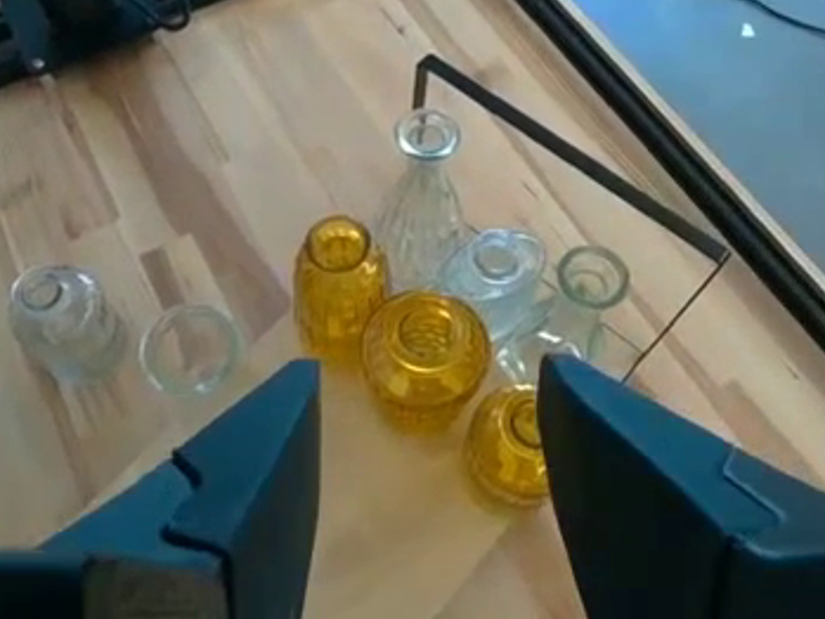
If y increases upward from the bottom of the image, is the y of the amber vase at column 504, row 454 minus the y of the yellow vase at column 426, row 348 positive or negative?
Negative.
With the camera's leftward direction counted as positive, is the sideways correction the gripper needs to line up with the amber vase at column 504, row 454 positive or negative?
Negative.
If you crop this photo a little at a time from the bottom edge, which of the amber vase at column 504, row 454 or the yellow vase at column 426, row 348 gets cut off first?
The amber vase.
